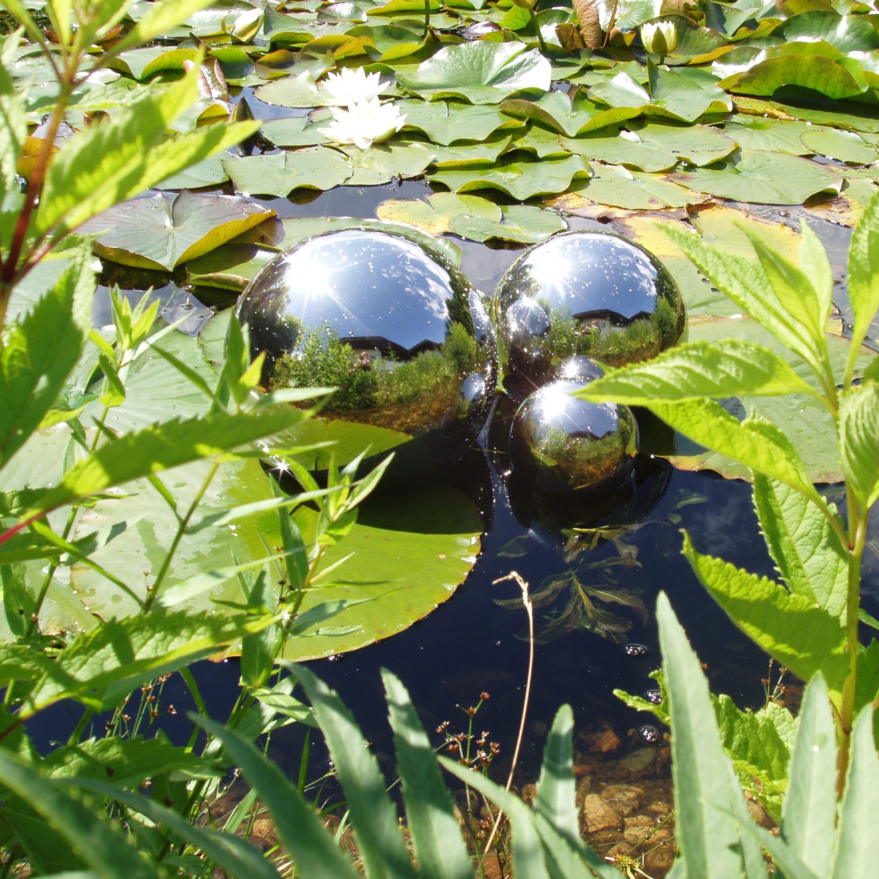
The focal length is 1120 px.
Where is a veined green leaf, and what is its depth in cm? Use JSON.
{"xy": [162, 451], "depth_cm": 44.1}
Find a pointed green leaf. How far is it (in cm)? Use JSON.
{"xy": [699, 374], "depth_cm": 48.1}
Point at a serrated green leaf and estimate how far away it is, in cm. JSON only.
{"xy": [776, 620], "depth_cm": 52.3}
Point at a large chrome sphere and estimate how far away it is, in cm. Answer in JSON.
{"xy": [376, 346], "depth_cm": 101.7}
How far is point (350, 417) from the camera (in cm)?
103.4
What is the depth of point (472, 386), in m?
1.09
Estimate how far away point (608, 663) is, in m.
0.89
